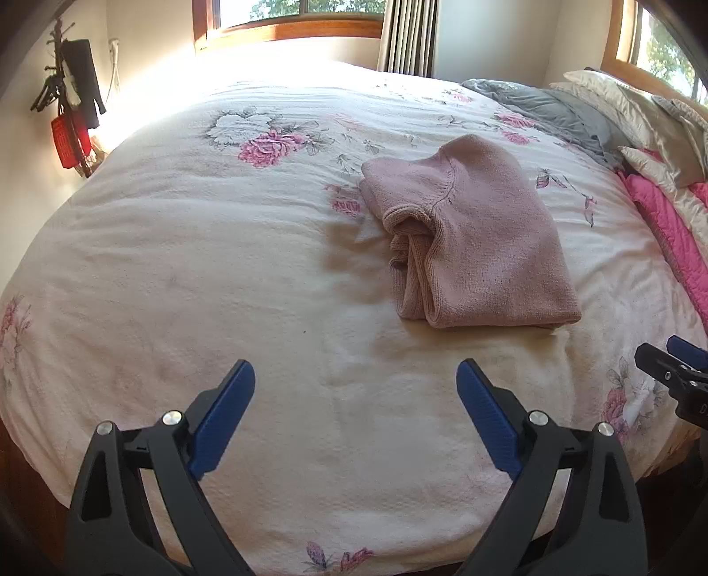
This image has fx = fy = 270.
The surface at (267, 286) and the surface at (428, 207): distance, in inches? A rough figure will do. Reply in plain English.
7 inches or so.
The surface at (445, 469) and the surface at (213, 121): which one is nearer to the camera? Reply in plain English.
Should be the surface at (445, 469).
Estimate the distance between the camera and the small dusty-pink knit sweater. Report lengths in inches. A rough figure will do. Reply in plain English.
About 10 inches from the camera.
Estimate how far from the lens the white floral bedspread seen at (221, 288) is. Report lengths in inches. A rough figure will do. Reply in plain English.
Its depth is about 9 inches.
